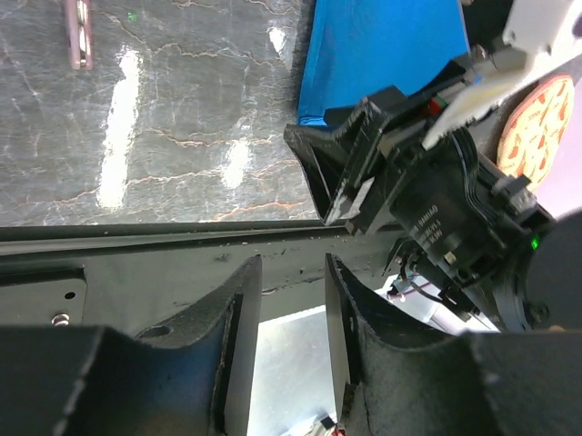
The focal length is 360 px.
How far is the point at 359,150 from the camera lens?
0.174 m

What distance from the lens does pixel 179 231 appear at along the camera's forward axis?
0.277 metres

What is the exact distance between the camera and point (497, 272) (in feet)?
0.523

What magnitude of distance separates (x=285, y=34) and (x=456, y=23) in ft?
0.657

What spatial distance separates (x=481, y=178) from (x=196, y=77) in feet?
0.568

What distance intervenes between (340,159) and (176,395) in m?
0.180

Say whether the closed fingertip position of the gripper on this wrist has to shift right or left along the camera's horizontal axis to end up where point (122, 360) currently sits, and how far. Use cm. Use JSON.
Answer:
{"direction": "left", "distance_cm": 1.7}

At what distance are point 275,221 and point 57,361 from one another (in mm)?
309

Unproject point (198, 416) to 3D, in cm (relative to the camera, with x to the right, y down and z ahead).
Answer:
(-1.7, 3.5, 6.3)

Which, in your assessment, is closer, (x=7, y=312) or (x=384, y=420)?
(x=384, y=420)

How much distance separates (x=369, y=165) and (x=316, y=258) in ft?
0.816

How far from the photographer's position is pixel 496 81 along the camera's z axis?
5.18 inches

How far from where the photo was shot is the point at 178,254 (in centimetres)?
28.8

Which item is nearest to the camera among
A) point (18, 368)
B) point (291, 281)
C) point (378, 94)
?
point (18, 368)

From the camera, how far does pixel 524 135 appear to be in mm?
517

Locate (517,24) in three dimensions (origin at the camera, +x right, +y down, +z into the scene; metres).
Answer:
(0.072, -0.063, 0.115)

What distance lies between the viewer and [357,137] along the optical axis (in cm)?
17.1

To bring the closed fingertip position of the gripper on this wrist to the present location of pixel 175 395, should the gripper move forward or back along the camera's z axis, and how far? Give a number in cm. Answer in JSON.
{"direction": "back", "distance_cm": 9.5}

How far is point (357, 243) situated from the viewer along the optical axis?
0.461m

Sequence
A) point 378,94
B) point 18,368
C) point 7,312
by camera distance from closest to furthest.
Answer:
1. point 18,368
2. point 378,94
3. point 7,312

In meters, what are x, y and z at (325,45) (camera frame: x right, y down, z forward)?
(0.021, -0.129, 0.263)

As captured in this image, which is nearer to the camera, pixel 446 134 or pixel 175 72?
pixel 446 134

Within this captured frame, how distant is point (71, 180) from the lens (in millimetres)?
207

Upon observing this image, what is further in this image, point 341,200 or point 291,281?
point 291,281

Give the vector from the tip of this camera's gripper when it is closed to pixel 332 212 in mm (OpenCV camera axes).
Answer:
(24, -23, 75)

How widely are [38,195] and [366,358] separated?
214 millimetres

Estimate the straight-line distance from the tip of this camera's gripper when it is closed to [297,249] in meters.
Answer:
0.237
